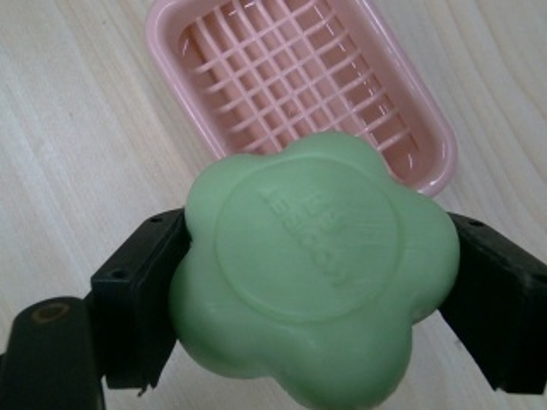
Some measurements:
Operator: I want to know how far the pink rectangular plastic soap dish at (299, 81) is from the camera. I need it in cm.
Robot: Close to 16 cm.
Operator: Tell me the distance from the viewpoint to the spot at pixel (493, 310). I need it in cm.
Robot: I'd estimate 7 cm.
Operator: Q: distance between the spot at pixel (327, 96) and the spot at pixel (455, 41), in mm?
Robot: About 73 mm apart.
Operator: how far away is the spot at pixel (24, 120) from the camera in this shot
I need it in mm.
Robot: Roughly 169 mm from the viewpoint.
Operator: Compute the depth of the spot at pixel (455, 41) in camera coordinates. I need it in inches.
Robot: Looks like 7 in.
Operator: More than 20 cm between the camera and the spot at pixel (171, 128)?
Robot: No
